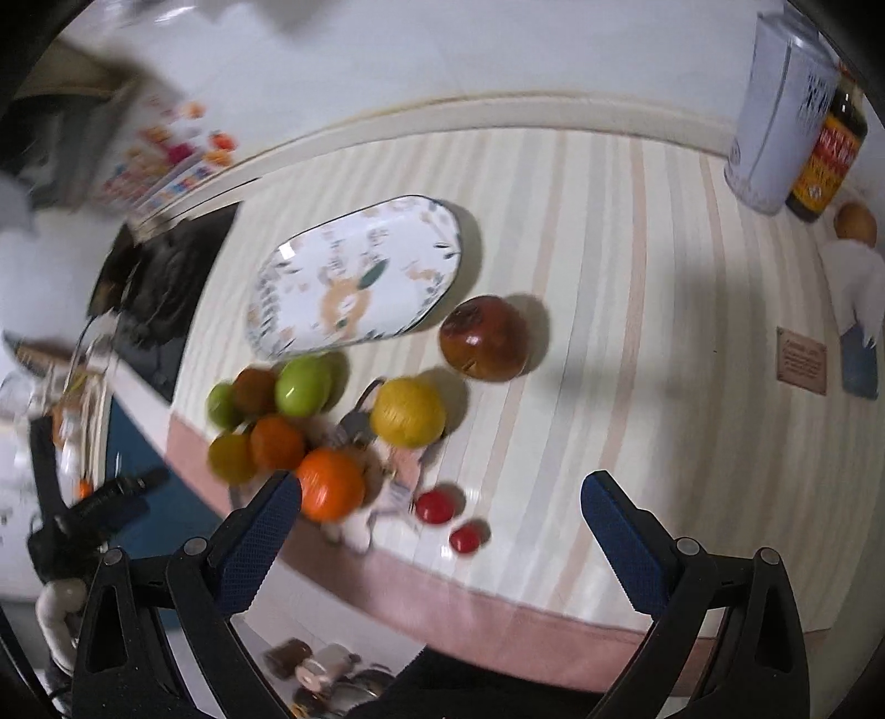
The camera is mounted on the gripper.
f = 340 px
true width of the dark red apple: 6.6cm
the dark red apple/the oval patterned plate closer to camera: the dark red apple
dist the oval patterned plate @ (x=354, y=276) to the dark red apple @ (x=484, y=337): 18.8cm
